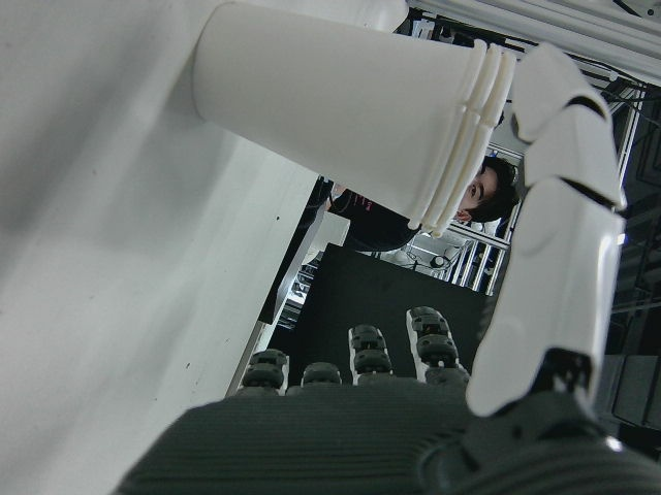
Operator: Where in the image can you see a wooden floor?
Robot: I can't answer that: there isn't a wooden floor in the photo.
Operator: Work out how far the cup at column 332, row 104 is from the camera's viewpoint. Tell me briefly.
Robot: Its depth is about 17.5 centimeters.
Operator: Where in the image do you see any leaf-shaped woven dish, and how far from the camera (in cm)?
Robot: I can't spot any leaf-shaped woven dish.
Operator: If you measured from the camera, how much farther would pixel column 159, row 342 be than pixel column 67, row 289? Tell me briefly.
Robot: Pixel column 159, row 342 is farther by 9.9 centimeters.
